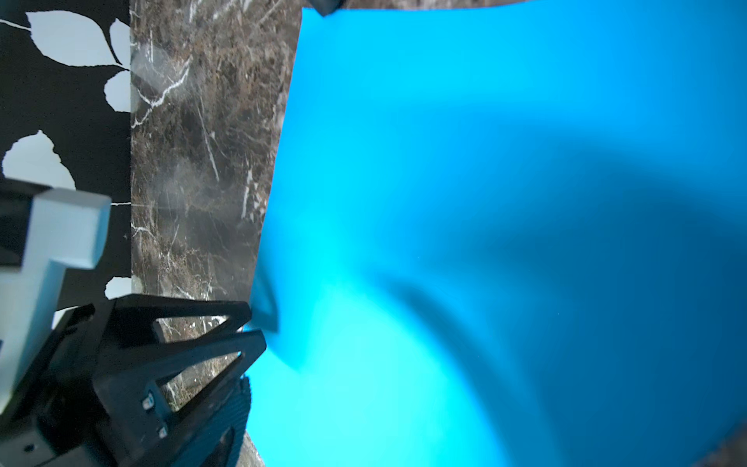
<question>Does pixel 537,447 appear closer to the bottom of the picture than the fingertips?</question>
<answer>Yes</answer>
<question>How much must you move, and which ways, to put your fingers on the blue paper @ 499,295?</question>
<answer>Right by 1.9 inches, up by 1.1 inches, forward by 0.6 inches</answer>
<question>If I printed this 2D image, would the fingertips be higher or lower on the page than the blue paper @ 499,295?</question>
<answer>Lower</answer>
